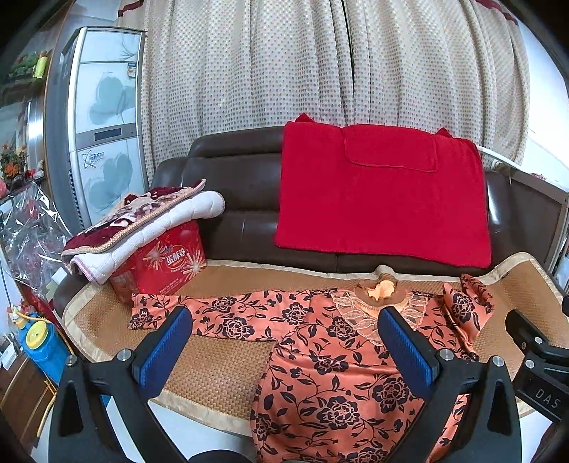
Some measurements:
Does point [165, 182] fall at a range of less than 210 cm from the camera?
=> yes
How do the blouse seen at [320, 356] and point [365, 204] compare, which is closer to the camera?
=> blouse seen at [320, 356]
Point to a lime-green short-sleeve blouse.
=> no lime-green short-sleeve blouse visible
